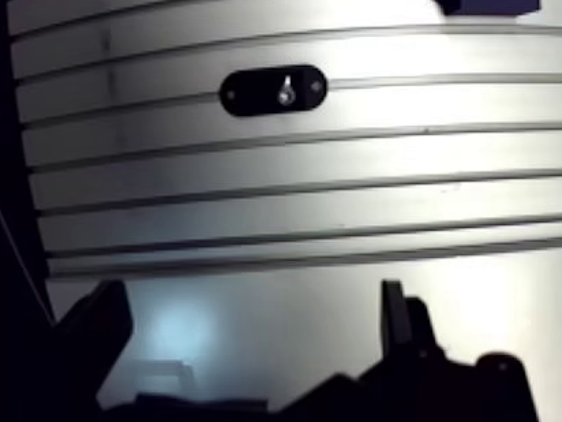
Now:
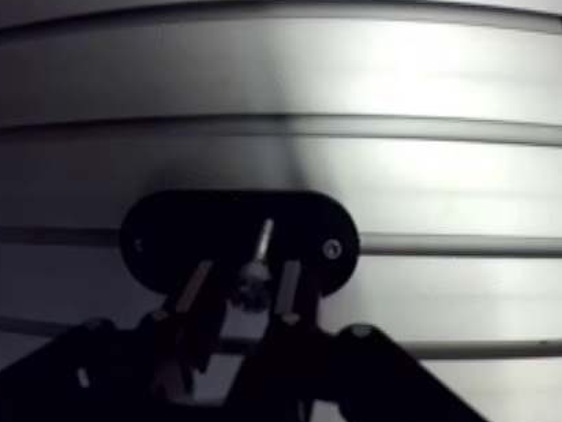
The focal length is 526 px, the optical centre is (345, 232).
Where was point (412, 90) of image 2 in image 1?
[345, 17]
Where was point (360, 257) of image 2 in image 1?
[328, 89]
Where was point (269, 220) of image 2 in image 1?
[288, 76]
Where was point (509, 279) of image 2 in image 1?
[400, 96]
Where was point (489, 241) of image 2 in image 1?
[388, 80]
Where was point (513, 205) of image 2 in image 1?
[396, 62]
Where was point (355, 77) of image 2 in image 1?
[319, 14]
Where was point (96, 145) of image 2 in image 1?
[202, 54]
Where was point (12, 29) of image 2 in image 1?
[148, 4]
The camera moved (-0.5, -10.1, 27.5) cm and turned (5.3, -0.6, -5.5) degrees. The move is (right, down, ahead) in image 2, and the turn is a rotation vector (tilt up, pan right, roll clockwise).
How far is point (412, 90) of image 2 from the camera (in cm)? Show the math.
Match in image 1: (345, 17)
Lens distortion: too large to triangulate
Depth ≈ 20.9 cm
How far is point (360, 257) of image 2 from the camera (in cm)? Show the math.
Match in image 1: (328, 89)
Lens distortion: small
Corrected for the turn = (328, 89) rotated by (-5.3, 0.6, 5.5) degrees = (345, 139)
Disparity in y = 139 − 257 = -118 px
Pixels from centre = 139 − 232 = -93 px
Depth = (focal length × move down − pixels from centre × move ahead) ÷ disparity = (526 × (-10.1) − (-93) × 27.5) ÷ (-118) = (-5312.6 − (-2557.5)) ÷ (-118) = -2755.1 ÷ (-118) = 23.3 cm
